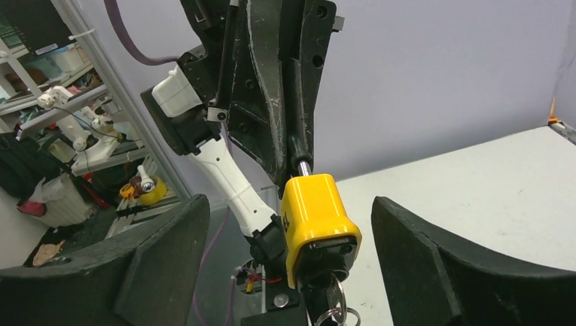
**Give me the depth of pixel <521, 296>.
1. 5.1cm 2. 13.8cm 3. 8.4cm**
1.

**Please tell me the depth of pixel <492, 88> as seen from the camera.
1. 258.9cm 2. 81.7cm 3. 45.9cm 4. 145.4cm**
2.

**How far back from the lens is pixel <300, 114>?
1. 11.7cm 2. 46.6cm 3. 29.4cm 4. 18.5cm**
4.

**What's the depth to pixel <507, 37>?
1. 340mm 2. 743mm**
2.

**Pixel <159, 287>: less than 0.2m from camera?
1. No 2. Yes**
2.

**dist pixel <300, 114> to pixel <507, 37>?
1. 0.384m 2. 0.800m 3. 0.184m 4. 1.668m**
2.

